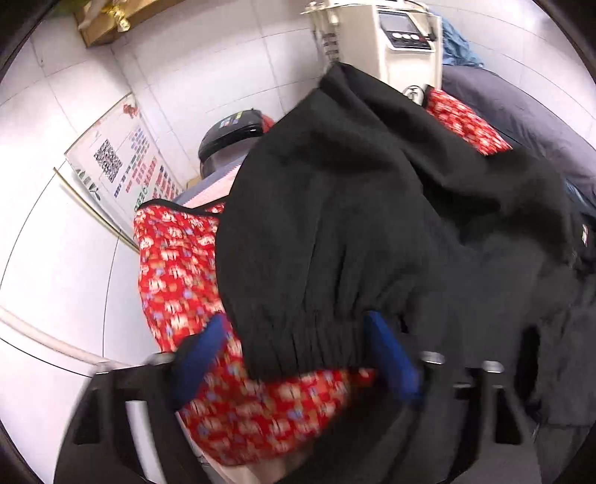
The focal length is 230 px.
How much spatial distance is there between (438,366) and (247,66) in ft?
4.318

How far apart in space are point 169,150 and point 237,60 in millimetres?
622

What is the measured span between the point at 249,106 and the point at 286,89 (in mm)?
226

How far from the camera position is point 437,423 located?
1.61 inches

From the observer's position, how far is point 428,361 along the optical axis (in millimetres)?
70

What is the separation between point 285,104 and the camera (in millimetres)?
1118

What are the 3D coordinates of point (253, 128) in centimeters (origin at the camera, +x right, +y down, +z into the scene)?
(-19.8, -53.9, 89.3)

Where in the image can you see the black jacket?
(373, 231)

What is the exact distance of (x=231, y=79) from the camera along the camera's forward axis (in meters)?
0.906

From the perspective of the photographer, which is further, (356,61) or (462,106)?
(356,61)

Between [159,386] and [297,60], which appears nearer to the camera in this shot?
[159,386]

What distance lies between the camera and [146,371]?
2.55 inches

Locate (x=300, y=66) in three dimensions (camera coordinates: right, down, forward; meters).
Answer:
(0.013, -1.010, 0.949)

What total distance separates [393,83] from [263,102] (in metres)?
0.738

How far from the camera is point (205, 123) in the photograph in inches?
41.48

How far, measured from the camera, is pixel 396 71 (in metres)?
0.590

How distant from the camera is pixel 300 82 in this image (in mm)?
1033

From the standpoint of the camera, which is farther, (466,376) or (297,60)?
(297,60)
